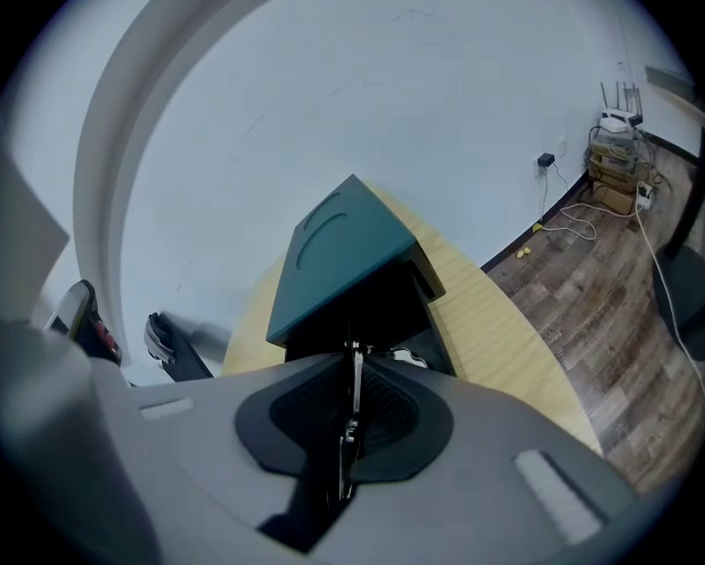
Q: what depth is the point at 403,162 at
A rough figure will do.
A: 17 in.
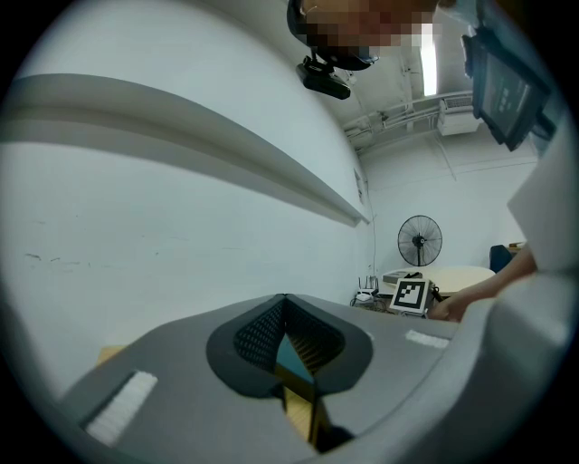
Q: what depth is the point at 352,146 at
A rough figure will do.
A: 94 in.
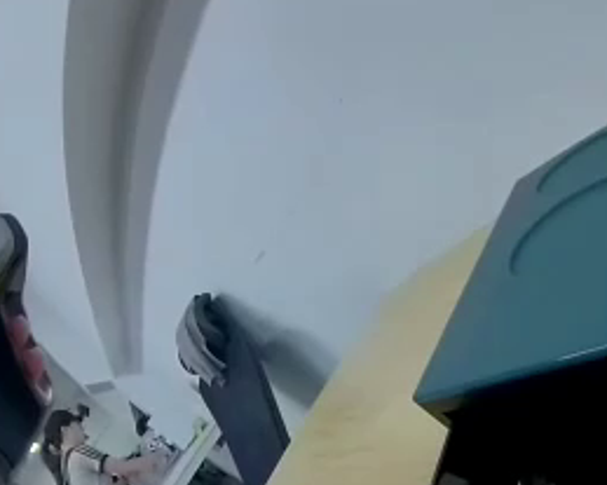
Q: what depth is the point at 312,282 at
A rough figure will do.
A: 34 in.
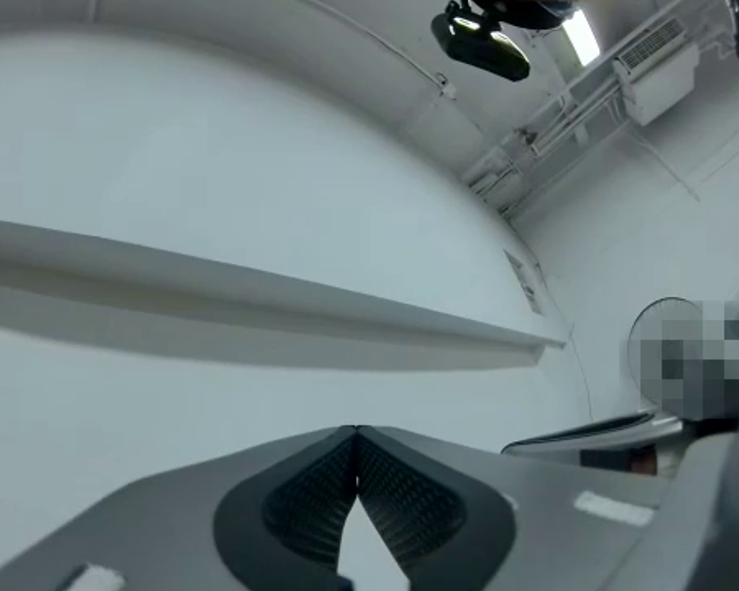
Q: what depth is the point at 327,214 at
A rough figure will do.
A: 29 in.
